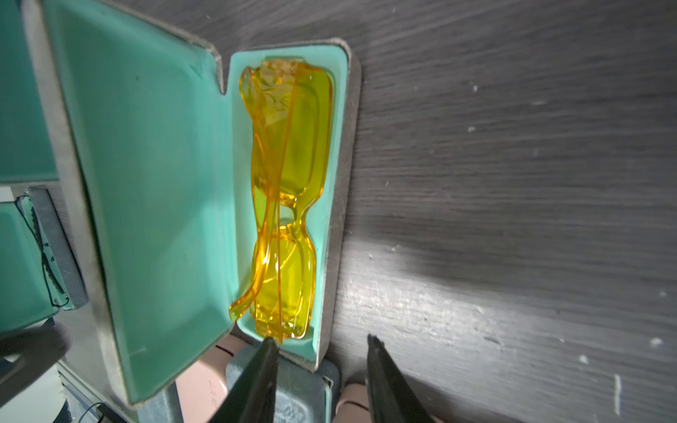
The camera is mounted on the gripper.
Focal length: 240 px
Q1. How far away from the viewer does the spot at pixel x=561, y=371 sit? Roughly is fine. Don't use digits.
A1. Four inches.

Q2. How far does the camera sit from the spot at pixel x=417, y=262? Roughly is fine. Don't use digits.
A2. Five inches.

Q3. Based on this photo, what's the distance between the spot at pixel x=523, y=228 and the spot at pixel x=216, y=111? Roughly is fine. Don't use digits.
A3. Six inches.

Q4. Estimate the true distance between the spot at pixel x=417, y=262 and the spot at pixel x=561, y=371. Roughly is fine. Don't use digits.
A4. Three inches.

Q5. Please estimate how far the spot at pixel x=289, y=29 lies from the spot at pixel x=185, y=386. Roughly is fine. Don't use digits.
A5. Nine inches.

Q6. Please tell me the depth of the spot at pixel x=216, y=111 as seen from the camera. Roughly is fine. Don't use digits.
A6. Five inches.

